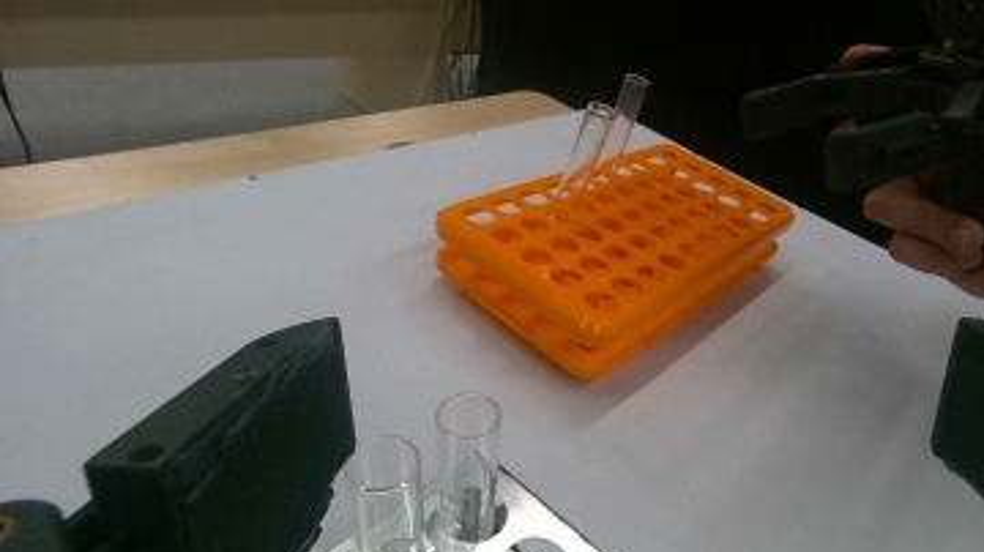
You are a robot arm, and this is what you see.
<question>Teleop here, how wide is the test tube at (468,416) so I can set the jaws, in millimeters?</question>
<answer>13 millimeters.</answer>
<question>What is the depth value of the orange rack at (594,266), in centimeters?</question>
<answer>32.3 centimeters.</answer>
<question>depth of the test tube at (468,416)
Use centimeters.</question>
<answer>14.2 centimeters.</answer>
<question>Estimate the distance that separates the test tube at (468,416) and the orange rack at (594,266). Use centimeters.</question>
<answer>19.2 centimeters.</answer>
